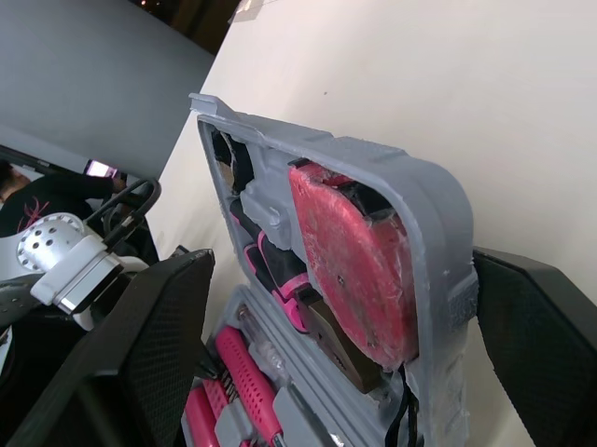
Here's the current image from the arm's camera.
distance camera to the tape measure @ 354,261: 9.2cm
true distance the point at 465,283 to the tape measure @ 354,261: 2.6cm
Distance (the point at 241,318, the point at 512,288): 21.8cm
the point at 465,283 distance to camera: 8.2cm
